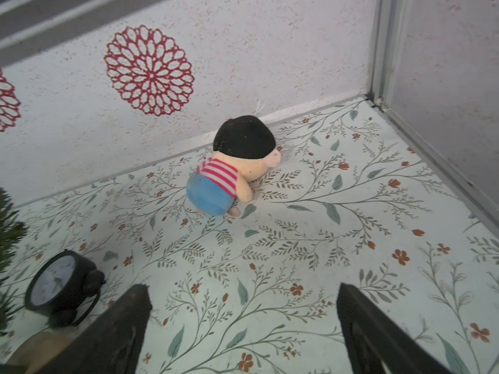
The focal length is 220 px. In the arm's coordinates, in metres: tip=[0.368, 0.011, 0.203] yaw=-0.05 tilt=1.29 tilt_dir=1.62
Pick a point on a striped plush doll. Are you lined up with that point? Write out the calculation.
Striped plush doll: at (245, 154)
Spot straight below the gripper: (303, 370)
Error right in the image ≈ -0.037 m
Error up in the image ≈ 0.235 m
Image right, in the arm's axes = (cos(yaw), sin(yaw)) = (cos(-0.05), sin(-0.05)) = (0.999, -0.050)
Image up, in the arm's axes = (-sin(yaw), cos(yaw)) = (0.050, 0.999)
Move = error right · image right + error up · image up = -0.037 · (0.999, -0.050) + 0.235 · (0.050, 0.999) = (-0.025, 0.237) m
New position = tip + move = (0.368, 0.011) + (-0.025, 0.237) = (0.343, 0.248) m
Length of the move = √((-0.025)² + 0.237²) = 0.238 m
Lined up (within 0.02 m)? 0.238 ≥ 0.02, so no
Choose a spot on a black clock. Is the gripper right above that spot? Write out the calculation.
Black clock: at (69, 280)
Spot straight below the gripper: (303, 370)
Error right in the image ≈ -0.327 m
Error up in the image ≈ 0.101 m
Image right, in the arm's axes = (cos(yaw), sin(yaw)) = (cos(-0.05), sin(-0.05)) = (0.999, -0.050)
Image up, in the arm's axes = (-sin(yaw), cos(yaw)) = (0.050, 0.999)
Move = error right · image right + error up · image up = -0.327 · (0.999, -0.050) + 0.101 · (0.050, 0.999) = (-0.322, 0.117) m
New position = tip + move = (0.368, 0.011) + (-0.322, 0.117) = (0.046, 0.128) m
Length of the move = √((-0.322)² + 0.117²) = 0.343 m
Lined up (within 0.02 m)? 0.343 ≥ 0.02, so no
